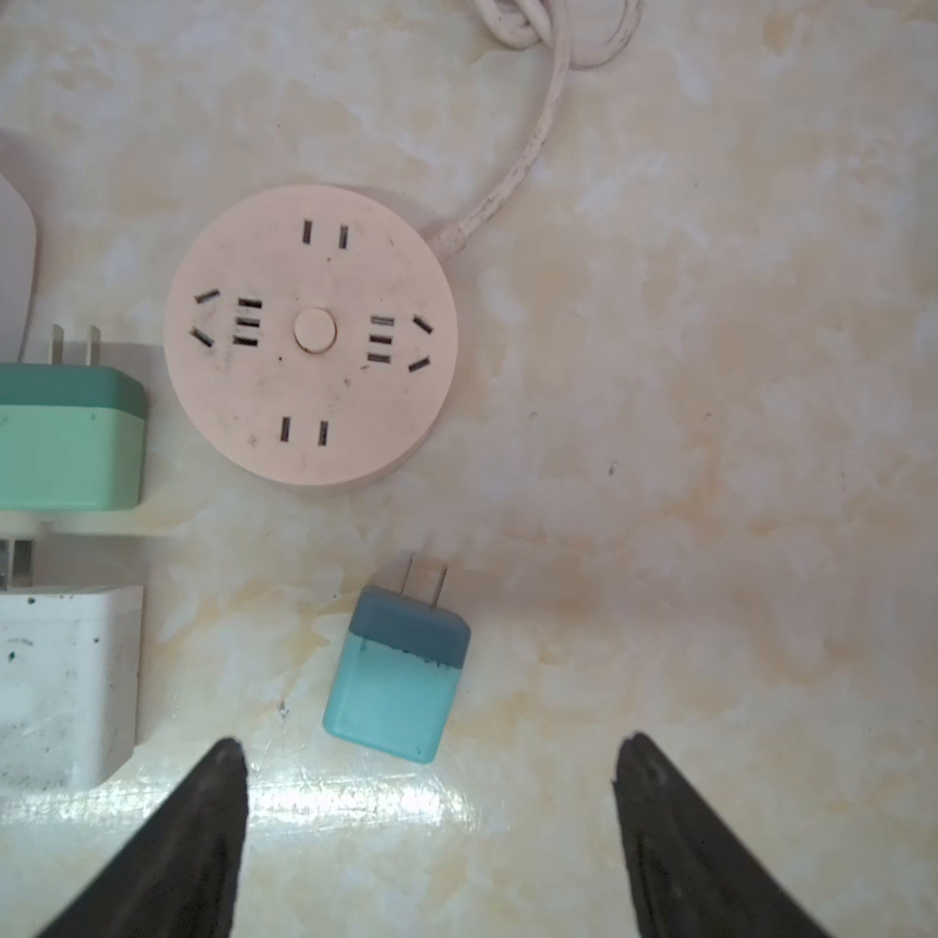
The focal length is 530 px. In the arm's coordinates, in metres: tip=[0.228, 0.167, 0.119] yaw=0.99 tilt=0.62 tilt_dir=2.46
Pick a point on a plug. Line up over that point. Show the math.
Plug: pixel (402, 659)
Going straight down, the gripper lands at: (409, 670)
Error right in the image ≈ -0.002 m
Error up in the image ≈ 0.003 m
Image right, in the arm's axes = (cos(yaw), sin(yaw)) = (cos(0.99), sin(0.99)) = (0.549, 0.836)
Image up, in the arm's axes = (-sin(yaw), cos(yaw)) = (-0.836, 0.549)
Move = error right · image right + error up · image up = -0.002 · (0.549, 0.836) + 0.003 · (-0.836, 0.549) = (-0.004, 0.000) m
New position = tip + move = (0.228, 0.167) + (-0.004, 0.000) = (0.224, 0.167) m
Length of the move = √((-0.004)² + 0.000²) = 0.004 m
Lined up before the move (within 0.02 m)? 0.004 < 0.02, so yes
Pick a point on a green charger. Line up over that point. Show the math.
Green charger: pixel (63, 412)
Going straight down, the gripper lands at: (409, 670)
Error right in the image ≈ -0.114 m
Error up in the image ≈ 0.079 m
Image right, in the arm's axes = (cos(yaw), sin(yaw)) = (cos(0.99), sin(0.99)) = (0.549, 0.836)
Image up, in the arm's axes = (-sin(yaw), cos(yaw)) = (-0.836, 0.549)
Move = error right · image right + error up · image up = -0.114 · (0.549, 0.836) + 0.079 · (-0.836, 0.549) = (-0.129, -0.052) m
New position = tip + move = (0.228, 0.167) + (-0.129, -0.052) = (0.099, 0.115) m
Length of the move = √((-0.129)² + (-0.052)²) = 0.139 m
Lined up before the move (within 0.02 m)? 0.139 ≥ 0.02, so no
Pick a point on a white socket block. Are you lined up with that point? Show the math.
White socket block: pixel (32, 656)
Going straight down, the gripper lands at: (409, 670)
Error right in the image ≈ -0.116 m
Error up in the image ≈ 0.007 m
Image right, in the arm's axes = (cos(yaw), sin(yaw)) = (cos(0.99), sin(0.99)) = (0.549, 0.836)
Image up, in the arm's axes = (-sin(yaw), cos(yaw)) = (-0.836, 0.549)
Move = error right · image right + error up · image up = -0.116 · (0.549, 0.836) + 0.007 · (-0.836, 0.549) = (-0.070, -0.093) m
New position = tip + move = (0.228, 0.167) + (-0.070, -0.093) = (0.158, 0.074) m
Length of the move = √((-0.070)² + (-0.093)²) = 0.116 m
Lined up (within 0.02 m)? 0.116 ≥ 0.02, so no
